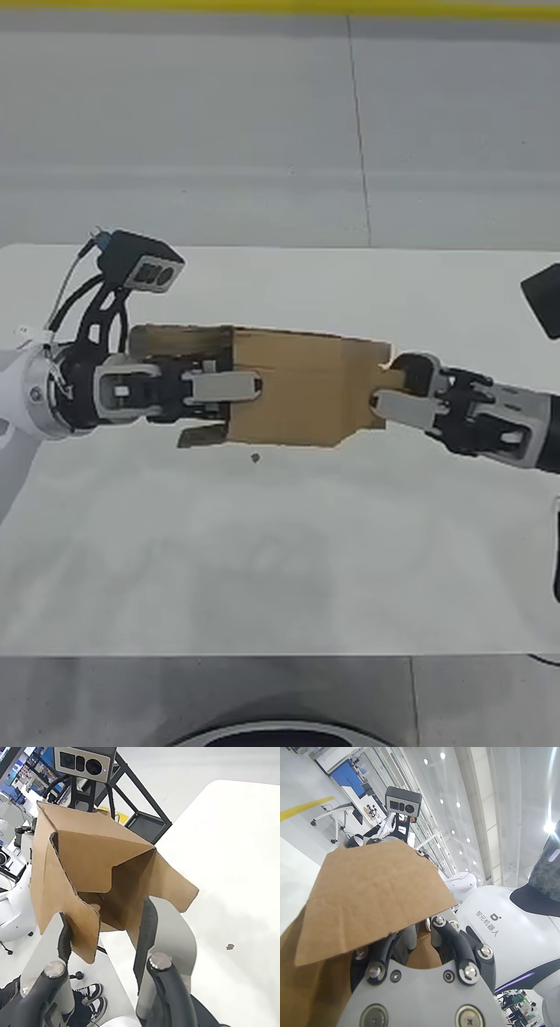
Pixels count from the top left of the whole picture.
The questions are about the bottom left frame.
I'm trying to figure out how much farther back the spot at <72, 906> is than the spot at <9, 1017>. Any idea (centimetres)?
5.1 cm

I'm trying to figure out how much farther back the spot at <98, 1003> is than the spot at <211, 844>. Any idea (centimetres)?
49.5 cm

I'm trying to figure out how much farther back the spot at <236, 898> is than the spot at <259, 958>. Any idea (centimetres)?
8.7 cm

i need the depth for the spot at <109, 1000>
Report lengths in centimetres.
112.1 cm

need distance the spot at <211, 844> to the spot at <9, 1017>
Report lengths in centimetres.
59.0 cm

